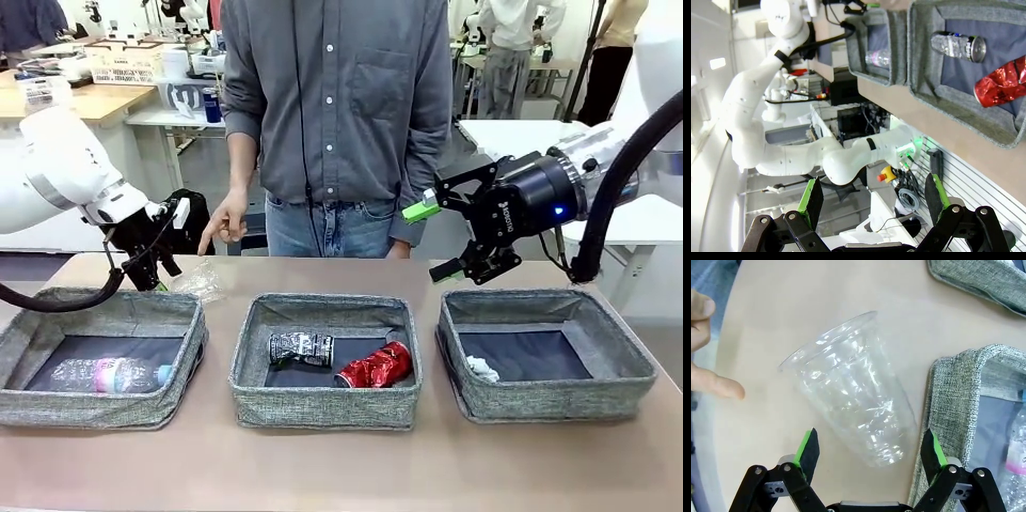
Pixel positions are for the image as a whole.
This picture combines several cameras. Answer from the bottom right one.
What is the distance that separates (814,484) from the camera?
195mm

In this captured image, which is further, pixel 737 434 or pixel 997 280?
pixel 737 434

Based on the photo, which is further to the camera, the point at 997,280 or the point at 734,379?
the point at 734,379

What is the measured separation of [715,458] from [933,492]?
266 mm

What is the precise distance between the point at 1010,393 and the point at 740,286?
1.224ft

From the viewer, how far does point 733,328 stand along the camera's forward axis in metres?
0.189

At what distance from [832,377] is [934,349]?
113mm

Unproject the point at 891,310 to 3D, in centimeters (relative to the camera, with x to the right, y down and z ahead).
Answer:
(3.3, -8.4, 19.0)

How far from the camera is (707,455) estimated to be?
0.633ft

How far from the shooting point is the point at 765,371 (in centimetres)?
19.1

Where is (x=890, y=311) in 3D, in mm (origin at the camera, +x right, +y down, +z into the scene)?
(32, -82, 190)

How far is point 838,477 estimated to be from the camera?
0.641ft

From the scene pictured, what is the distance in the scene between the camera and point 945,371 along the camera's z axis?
0.525 feet

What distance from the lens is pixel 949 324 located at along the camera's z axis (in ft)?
0.627

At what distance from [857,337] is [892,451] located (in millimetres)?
125

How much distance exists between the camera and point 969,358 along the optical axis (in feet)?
0.404

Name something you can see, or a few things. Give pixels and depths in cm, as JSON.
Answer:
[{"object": "cup", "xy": [848, 407], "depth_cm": 19.1}]
